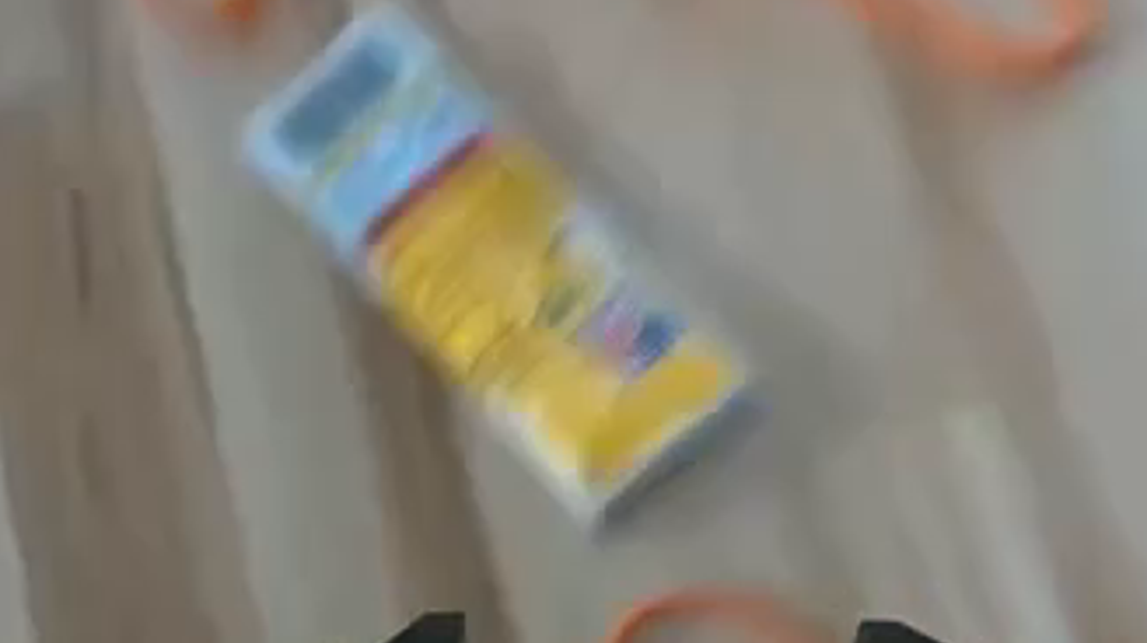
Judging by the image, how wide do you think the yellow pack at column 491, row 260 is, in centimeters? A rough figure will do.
4 cm
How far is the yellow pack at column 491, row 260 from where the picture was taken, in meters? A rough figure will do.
0.19 m
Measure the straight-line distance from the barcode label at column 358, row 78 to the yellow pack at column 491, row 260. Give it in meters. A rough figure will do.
0.04 m
